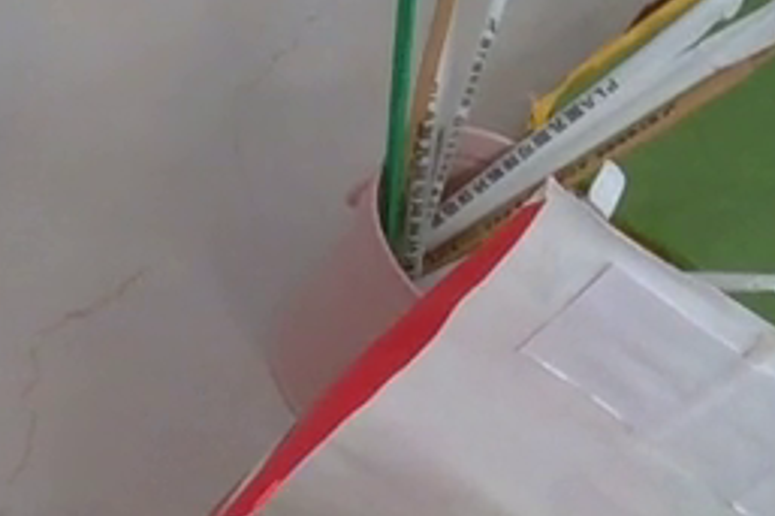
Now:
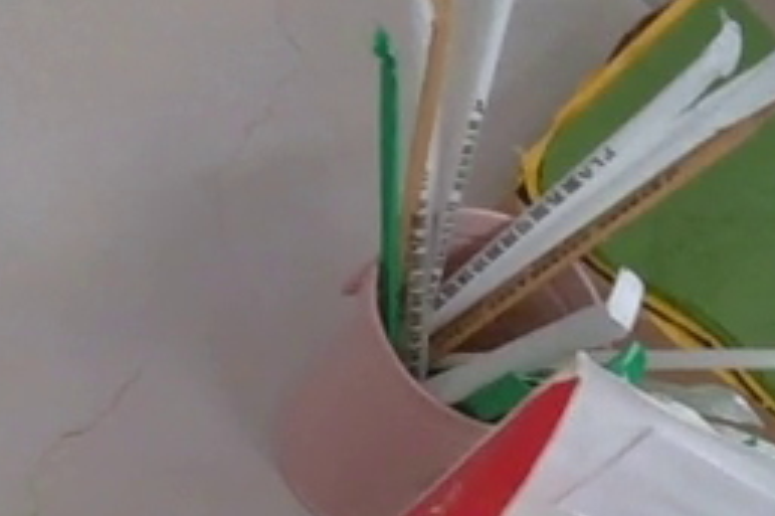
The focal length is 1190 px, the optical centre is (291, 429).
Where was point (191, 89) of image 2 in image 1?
[223, 14]
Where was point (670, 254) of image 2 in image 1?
[667, 211]
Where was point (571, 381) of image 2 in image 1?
[536, 205]
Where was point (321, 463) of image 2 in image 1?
[311, 364]
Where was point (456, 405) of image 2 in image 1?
hidden
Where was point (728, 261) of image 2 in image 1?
[722, 225]
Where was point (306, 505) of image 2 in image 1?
[293, 408]
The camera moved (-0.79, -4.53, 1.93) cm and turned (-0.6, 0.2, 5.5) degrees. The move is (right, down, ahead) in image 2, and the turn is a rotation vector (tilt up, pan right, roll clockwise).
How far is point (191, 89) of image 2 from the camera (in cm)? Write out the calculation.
In image 1: (223, 14)
Lens distortion: small
Corrected for the turn = (223, 14) rotated by (0.6, -0.2, -5.5) degrees = (178, 9)
Disparity in y = 9 - 89 = -80 px
Pixels from centre = 9 - 429 = -420 px
Depth = (focal length · move down - pixels from centre · move ahead) / disparity = (1190 · (-4.53) - (-420) · 1.93) / (-80) = (-5390.7 - (-810.6)) / (-80) = -4580.1 / (-80) = 57.3 cm
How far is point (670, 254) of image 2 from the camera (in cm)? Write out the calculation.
In image 1: (667, 211)
Lens distortion: small
Corrected for the turn = (667, 211) rotated by (0.6, -0.2, -5.5) degrees = (640, 163)
Disparity in y = 163 - 254 = -91 px
Pixels from centre = 163 - 429 = -266 px
Depth = (focal length · move down - pixels from centre · move ahead) / disparity = (1190 · (-4.53) - (-266) · 1.93) / (-91) = (-5390.7 - (-513.38)) / (-91) = -4877.32 / (-91) = 53.6 cm
